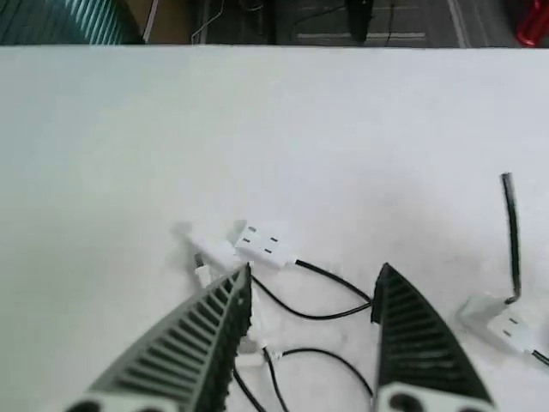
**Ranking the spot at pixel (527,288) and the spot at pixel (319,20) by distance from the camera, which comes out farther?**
the spot at pixel (319,20)

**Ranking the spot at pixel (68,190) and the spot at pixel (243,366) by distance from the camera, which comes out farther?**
the spot at pixel (68,190)

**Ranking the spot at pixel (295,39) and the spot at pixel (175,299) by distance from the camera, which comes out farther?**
the spot at pixel (295,39)

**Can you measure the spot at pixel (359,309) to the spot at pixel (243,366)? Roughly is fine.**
about 0.10 meters

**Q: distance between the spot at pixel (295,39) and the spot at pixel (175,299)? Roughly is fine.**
about 1.26 meters

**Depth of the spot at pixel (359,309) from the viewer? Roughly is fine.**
about 0.32 meters

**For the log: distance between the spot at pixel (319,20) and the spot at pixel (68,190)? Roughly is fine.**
about 1.28 meters

